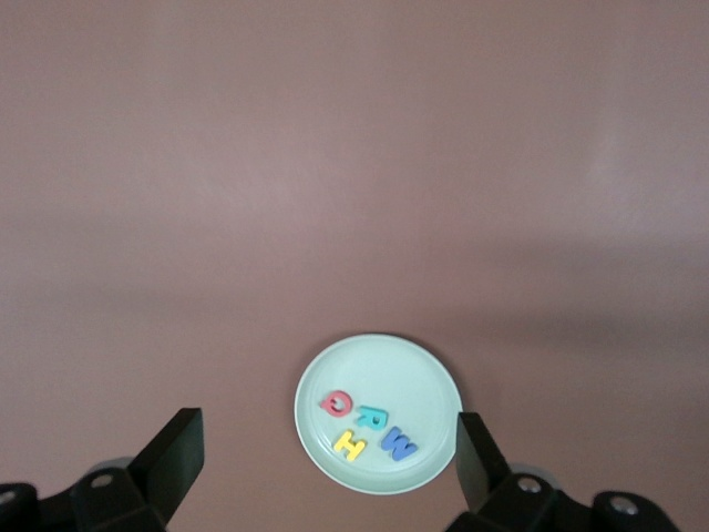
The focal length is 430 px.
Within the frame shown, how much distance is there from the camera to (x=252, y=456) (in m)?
0.562

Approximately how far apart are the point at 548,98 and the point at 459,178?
0.128m

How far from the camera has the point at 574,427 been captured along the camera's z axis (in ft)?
1.665

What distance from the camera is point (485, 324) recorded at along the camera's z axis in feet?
1.655

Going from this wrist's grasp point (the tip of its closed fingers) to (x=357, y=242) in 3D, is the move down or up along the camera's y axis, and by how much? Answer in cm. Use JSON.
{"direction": "up", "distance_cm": 9.6}

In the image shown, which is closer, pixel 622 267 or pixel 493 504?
pixel 493 504

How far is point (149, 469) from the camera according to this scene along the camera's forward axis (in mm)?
114

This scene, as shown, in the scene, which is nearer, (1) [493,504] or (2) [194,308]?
(1) [493,504]

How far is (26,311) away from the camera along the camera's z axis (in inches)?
22.59

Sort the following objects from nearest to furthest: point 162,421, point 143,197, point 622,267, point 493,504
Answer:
point 493,504
point 622,267
point 143,197
point 162,421

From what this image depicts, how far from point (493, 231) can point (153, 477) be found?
1.449 ft

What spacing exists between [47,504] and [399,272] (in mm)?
428

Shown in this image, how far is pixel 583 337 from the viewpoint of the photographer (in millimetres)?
494

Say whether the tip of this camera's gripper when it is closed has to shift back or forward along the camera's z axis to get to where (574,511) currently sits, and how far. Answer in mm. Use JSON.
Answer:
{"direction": "back", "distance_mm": 62}

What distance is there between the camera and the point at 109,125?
52.7cm

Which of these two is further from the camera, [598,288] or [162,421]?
[162,421]

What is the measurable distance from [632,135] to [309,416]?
19.29 inches

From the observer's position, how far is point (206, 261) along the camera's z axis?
0.535 meters

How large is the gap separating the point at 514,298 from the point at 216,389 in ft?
1.278

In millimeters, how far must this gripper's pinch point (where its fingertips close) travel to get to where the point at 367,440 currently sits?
401

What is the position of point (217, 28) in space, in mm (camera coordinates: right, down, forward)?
(-164, -283, 497)

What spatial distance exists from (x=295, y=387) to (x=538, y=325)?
1.000ft

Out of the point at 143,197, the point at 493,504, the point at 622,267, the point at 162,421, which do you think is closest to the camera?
the point at 493,504

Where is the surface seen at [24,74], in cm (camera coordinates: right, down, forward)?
(-41.5, -24.4, 53.1)

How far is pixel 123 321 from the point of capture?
559 mm

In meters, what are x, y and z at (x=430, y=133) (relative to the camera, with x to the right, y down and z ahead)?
(0.082, -0.155, 0.485)

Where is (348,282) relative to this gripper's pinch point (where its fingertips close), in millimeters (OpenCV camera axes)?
(-1, -49, 353)
